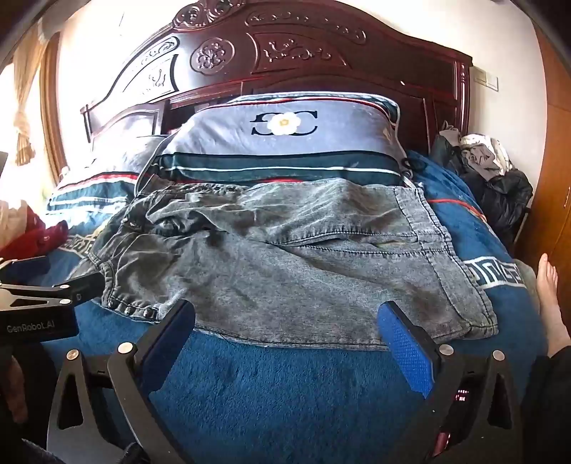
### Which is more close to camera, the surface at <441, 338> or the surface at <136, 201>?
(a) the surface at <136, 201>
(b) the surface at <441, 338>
b

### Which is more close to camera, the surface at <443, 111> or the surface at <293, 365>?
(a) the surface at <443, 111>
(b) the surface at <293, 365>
b

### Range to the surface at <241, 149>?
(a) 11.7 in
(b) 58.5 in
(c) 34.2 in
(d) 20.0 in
d

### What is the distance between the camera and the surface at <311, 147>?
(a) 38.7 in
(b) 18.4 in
b

